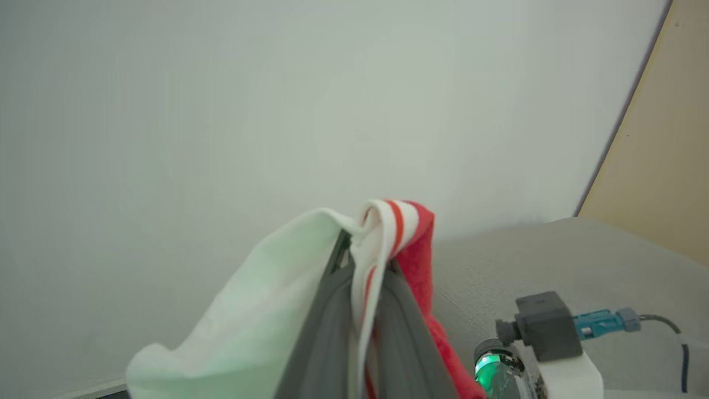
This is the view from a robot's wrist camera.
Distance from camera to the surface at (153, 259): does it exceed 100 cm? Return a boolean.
False
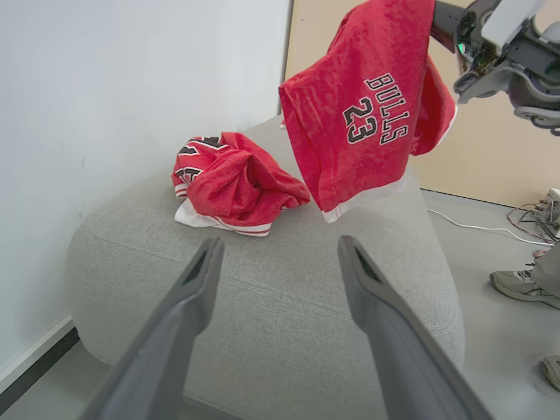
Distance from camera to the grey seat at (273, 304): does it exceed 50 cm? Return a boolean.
False
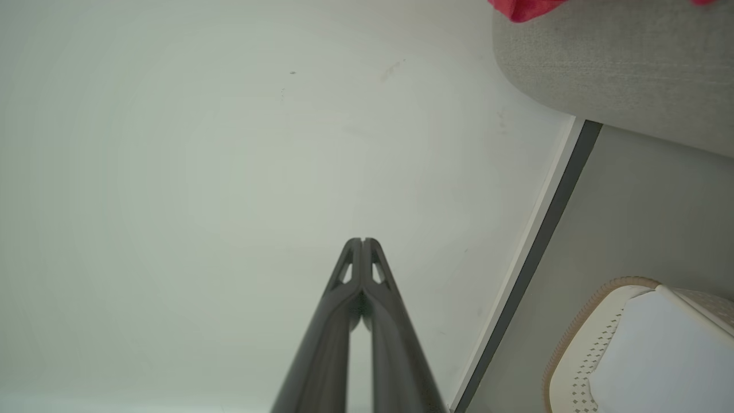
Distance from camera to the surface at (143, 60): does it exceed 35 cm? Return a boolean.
True
